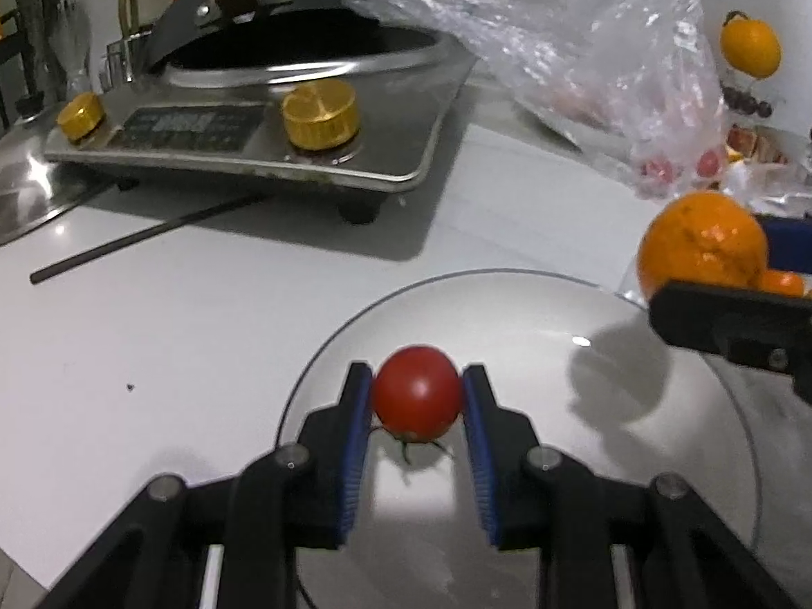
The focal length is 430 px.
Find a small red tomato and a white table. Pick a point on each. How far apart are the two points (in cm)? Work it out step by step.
Small red tomato: pixel (416, 402), depth ≈ 10.8 cm
White table: pixel (208, 309), depth ≈ 21.1 cm
Offset in the image plane ≈ 11.3 cm
Depth offset = 21.1 - 10.8 = 10.3 cm
Straight-line distance = √(offset in the image plane² + depth offset²) = √(11.3² + 10.3²) = 15.3 cm
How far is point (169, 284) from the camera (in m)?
0.223
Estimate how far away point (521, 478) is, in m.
0.075
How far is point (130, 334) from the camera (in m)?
0.191
